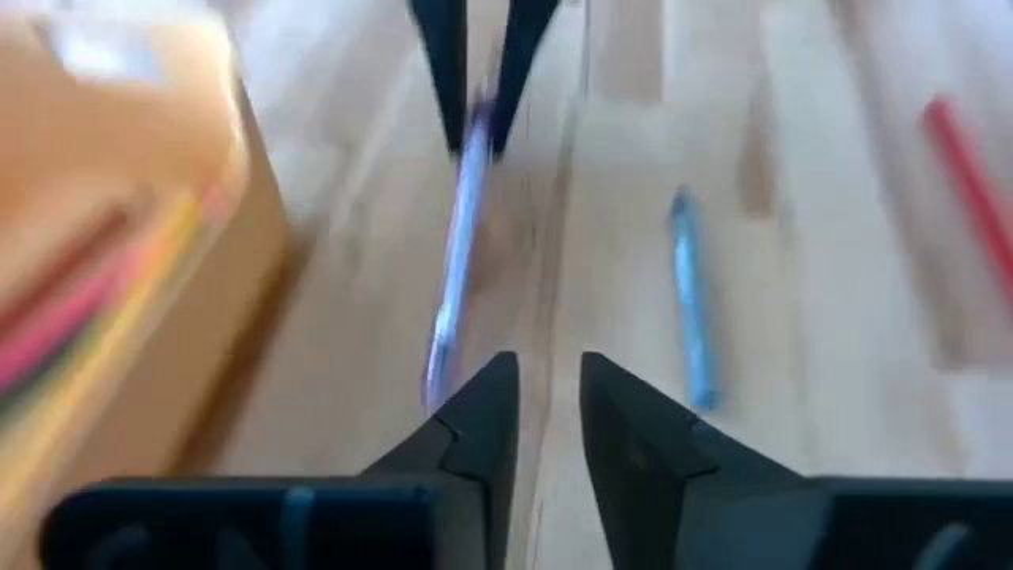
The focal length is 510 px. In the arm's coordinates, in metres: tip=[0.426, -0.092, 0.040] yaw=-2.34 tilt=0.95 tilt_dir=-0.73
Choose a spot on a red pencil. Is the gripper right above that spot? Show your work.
Red pencil: pixel (978, 197)
Spot straight below the gripper: (554, 451)
Offset right in the picture ≈ 0.165 m
Offset up in the picture ≈ 0.093 m
Picture right, in the arm's axes = (cos(yaw), sin(yaw)) = (cos(-2.34), sin(-2.34)) = (-0.696, -0.718)
Picture up, in the arm's axes = (-sin(yaw), cos(yaw)) = (0.718, -0.696)
Move = offset right × picture right + offset up × picture up = 0.165 × (-0.696, -0.718) + 0.093 × (0.718, -0.696) = (-0.048, -0.183) m
New position = tip + move = (0.426, -0.092) + (-0.048, -0.183) = (0.378, -0.275) m
Distance to move = √((-0.048)² + (-0.183)²) = 0.189 m
Lined up (within 0.02 m)? 0.189 ≥ 0.02, so no
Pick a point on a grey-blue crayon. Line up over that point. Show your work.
Grey-blue crayon: pixel (690, 279)
Spot straight below the gripper: (554, 451)
Offset right in the picture ≈ 0.050 m
Offset up in the picture ≈ 0.058 m
Picture right, in the arm's axes = (cos(yaw), sin(yaw)) = (cos(-2.34), sin(-2.34)) = (-0.696, -0.718)
Picture up, in the arm's axes = (-sin(yaw), cos(yaw)) = (0.718, -0.696)
Move = offset right × picture right + offset up × picture up = 0.050 × (-0.696, -0.718) + 0.058 × (0.718, -0.696) = (0.007, -0.076) m
New position = tip + move = (0.426, -0.092) + (0.007, -0.076) = (0.433, -0.168) m
Distance to move = √(0.007² + (-0.076)²) = 0.076 m
Lined up before the move (within 0.02 m)? 0.076 ≥ 0.02, so no
